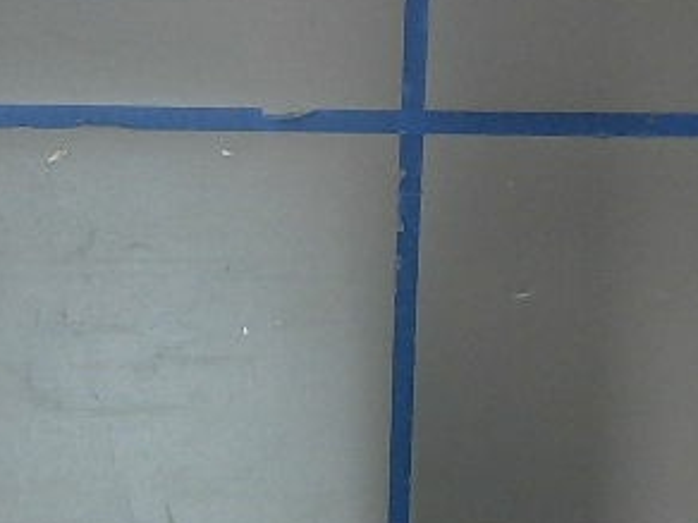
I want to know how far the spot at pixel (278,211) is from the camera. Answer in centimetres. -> 48.8 cm from the camera.
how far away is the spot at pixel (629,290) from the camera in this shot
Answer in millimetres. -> Estimated at 494 mm.
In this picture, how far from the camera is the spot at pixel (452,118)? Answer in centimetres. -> It's roughly 48.4 cm from the lens.
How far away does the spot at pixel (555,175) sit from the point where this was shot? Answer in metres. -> Around 0.488 m.
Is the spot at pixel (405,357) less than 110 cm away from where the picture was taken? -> Yes
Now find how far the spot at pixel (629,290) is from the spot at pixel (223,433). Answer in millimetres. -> 191 mm or so.
